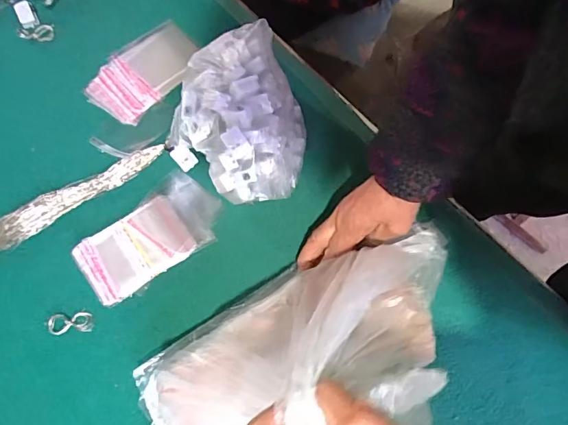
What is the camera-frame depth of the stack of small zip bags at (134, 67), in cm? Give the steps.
Edge pixels: (103, 110), (184, 33)
Actual span across the line of sight ≈ 13.6 cm
Span in the image = √((184 - 103)² + (110 - 33)²) = 112 px
Focal length ≈ 440 px
Distance = focal length × actual span / span in the image = 440 × 13.6 / 112 = 53.4 cm
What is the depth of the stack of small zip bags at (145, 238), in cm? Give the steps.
Edge pixels: (89, 284), (209, 193)
Actual span across the line of sight ≈ 16.3 cm
Span in the image = √((209 - 89)² + (284 - 193)²) = 151 px
Distance = focal length × actual span / span in the image = 440 × 16.3 / 151 = 47.5 cm
